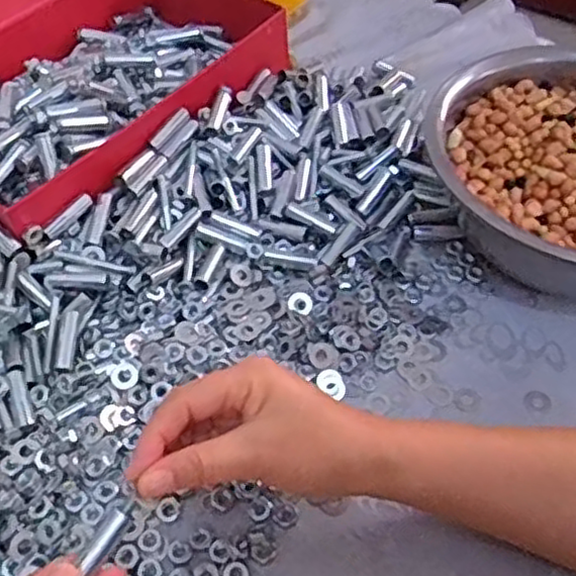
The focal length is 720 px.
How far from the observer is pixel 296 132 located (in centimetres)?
57.7

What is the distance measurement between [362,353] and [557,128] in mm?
222

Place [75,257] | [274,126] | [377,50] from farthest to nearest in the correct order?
1. [377,50]
2. [274,126]
3. [75,257]

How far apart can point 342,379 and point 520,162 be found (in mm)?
208

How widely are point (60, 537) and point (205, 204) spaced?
0.796 feet

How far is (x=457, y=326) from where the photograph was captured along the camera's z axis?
498 millimetres

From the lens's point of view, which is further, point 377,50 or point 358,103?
point 377,50

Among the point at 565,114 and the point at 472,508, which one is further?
the point at 565,114

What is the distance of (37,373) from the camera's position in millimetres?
467

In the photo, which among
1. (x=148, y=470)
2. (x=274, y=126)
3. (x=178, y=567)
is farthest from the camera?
(x=274, y=126)

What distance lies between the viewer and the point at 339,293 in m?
0.501

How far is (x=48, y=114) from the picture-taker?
0.522m

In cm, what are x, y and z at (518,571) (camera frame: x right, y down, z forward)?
(12.5, 15.3, 39.3)

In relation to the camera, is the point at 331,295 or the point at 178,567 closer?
the point at 178,567

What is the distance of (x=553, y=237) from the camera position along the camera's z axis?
1.585ft

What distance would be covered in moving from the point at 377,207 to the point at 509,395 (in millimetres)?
172

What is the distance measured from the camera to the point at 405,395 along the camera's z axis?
0.464 m

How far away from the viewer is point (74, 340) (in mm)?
471

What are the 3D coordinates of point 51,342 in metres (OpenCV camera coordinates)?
(-0.155, 0.035, 0.474)

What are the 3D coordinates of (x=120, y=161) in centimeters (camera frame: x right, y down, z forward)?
(-12.0, -9.2, 51.9)

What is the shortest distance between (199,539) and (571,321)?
28.7cm

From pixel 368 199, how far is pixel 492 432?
0.232 meters

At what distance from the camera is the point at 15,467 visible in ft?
1.404
